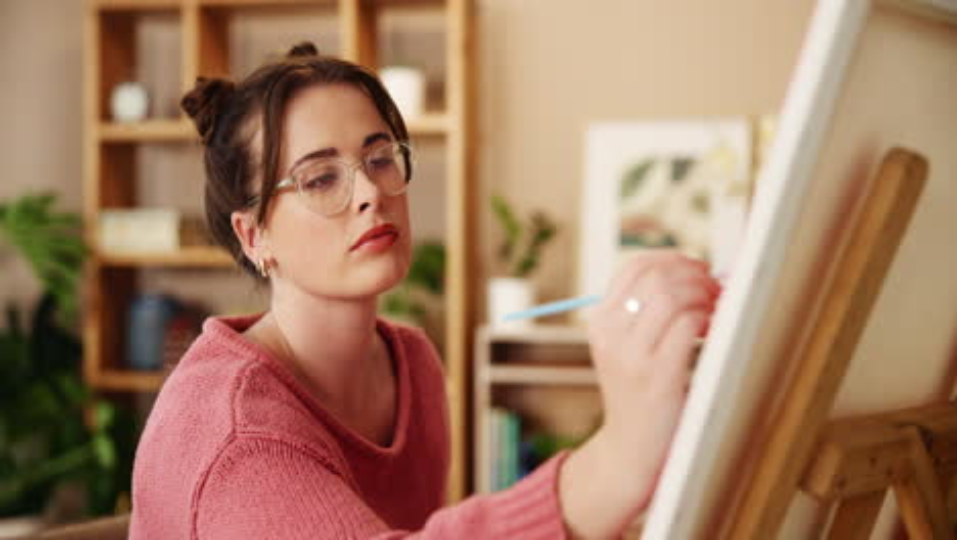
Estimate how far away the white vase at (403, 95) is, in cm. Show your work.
Edge pixels: (387, 66), (418, 117)
True size ≈ 21.9 cm
Apparent size = √((418 − 387)² + (117 − 66)²) = 60 px
Focal length ≈ 860 px
Distance = focal length × true size / apparent size = 860 × 21.9 / 60 = 313.9 cm
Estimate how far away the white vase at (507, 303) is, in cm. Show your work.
Edge pixels: (512, 277), (512, 328)
True size ≈ 19.0 cm
Apparent size = 328 − 277 = 51 px
Distance = focal length × true size / apparent size = 860 × 19.0 / 51 = 320.4 cm
